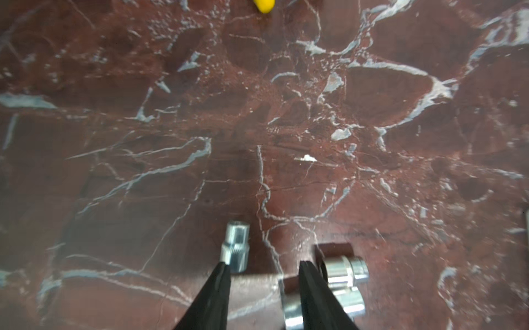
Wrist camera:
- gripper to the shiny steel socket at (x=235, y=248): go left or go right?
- left
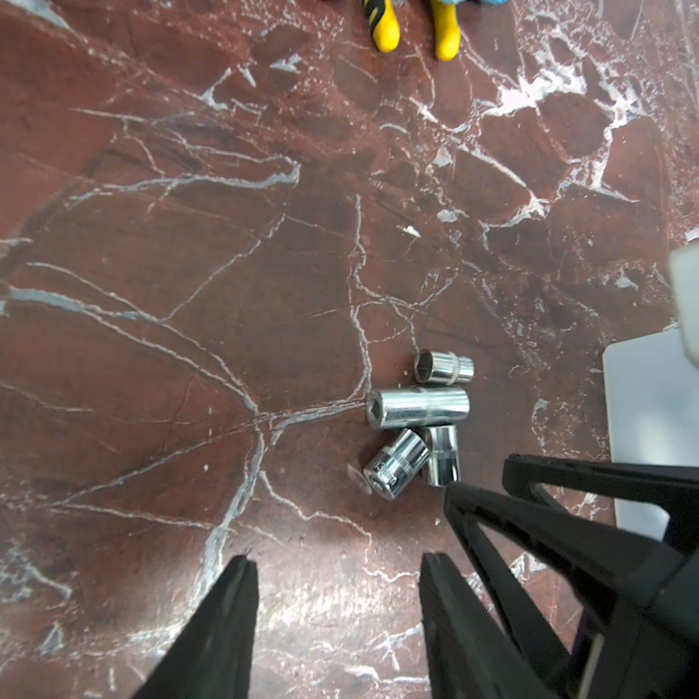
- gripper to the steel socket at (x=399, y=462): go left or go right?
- right
